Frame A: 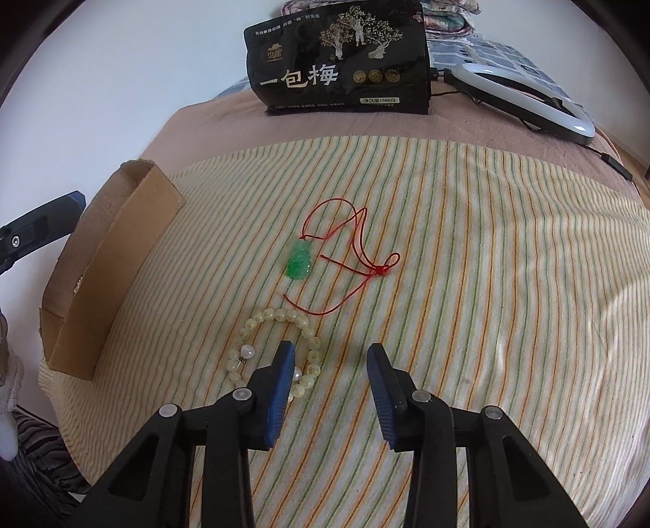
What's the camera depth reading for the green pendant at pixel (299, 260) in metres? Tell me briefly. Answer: Estimated at 0.165 meters.
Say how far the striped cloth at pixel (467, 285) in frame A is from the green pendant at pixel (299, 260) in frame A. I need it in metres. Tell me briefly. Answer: Straight line: 0.108 meters.
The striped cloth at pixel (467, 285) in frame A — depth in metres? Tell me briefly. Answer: 0.130 meters, roughly.
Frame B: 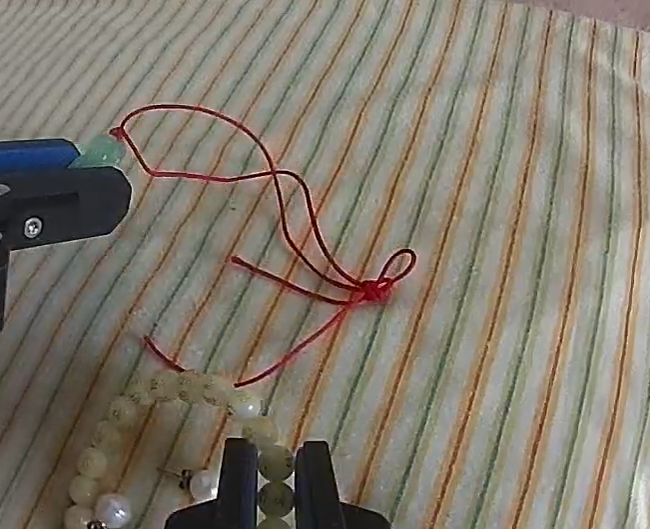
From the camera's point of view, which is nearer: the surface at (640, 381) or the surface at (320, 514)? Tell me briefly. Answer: Going with the surface at (320, 514).
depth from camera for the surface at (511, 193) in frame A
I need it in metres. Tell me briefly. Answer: 0.147 meters from the camera.
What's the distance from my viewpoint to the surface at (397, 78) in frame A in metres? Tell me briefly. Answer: About 0.197 meters.
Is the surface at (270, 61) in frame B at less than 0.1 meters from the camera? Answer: no
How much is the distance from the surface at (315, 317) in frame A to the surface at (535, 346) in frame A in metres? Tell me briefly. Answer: Around 0.135 meters, point to point.
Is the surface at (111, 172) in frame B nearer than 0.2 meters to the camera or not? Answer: yes
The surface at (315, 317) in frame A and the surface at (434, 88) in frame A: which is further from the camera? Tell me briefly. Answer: The surface at (434, 88) in frame A, I'd say.
